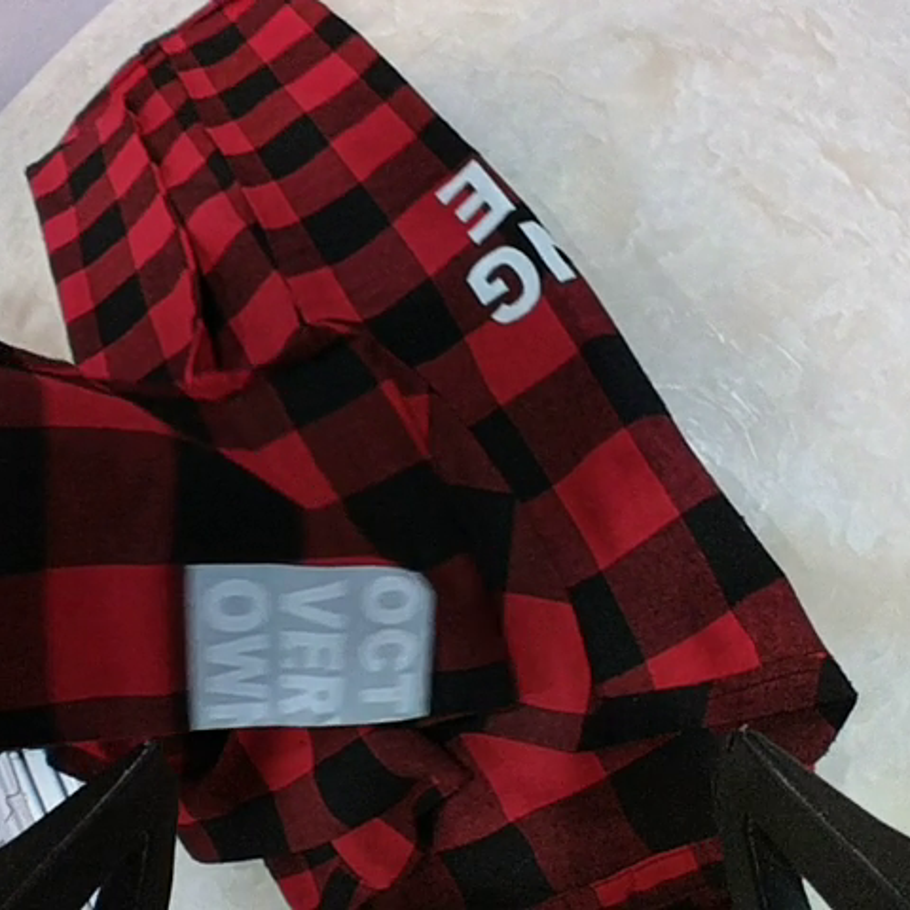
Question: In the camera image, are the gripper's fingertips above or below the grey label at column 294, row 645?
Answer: below

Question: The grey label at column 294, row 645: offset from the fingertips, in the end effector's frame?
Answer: 4.2 centimeters left, 3.8 centimeters down, 7.6 centimeters forward

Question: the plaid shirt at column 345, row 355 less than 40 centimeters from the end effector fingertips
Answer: yes

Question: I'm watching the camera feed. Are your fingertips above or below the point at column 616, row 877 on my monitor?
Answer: above

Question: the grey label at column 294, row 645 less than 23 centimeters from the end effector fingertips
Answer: yes

